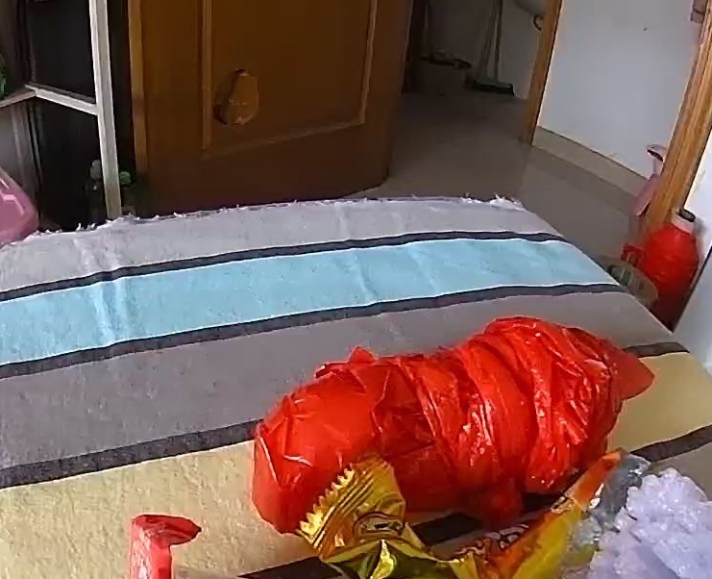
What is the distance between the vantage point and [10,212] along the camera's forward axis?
2.210 feet

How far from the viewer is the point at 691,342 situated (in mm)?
725

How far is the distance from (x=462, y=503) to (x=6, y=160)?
120.2 cm

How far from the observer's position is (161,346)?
20.3 cm

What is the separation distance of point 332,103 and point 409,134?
931 millimetres

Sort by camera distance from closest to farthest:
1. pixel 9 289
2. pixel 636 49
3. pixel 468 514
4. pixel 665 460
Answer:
1. pixel 468 514
2. pixel 665 460
3. pixel 9 289
4. pixel 636 49

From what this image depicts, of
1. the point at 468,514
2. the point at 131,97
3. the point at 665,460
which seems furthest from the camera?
the point at 131,97

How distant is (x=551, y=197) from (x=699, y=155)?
0.923 m

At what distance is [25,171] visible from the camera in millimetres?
1112

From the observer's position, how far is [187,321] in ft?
0.713

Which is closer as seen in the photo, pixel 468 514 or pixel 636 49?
pixel 468 514

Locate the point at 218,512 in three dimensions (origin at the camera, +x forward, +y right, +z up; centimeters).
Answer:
(14.8, -3.7, -6.0)

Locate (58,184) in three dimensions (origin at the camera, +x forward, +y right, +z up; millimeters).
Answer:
(1112, -596, 250)

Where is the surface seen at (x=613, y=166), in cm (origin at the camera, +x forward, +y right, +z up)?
(233.9, 110.2, 57.9)

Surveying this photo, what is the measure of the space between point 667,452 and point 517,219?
0.183 meters

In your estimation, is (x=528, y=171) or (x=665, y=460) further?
(x=528, y=171)

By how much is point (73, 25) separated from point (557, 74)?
2.012 metres

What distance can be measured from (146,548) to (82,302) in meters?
0.153

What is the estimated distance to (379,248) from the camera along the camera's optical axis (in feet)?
0.945

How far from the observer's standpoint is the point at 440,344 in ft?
0.758

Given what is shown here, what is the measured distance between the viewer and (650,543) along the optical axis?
11.1cm

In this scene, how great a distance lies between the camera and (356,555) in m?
0.114

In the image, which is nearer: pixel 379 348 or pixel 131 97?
pixel 379 348
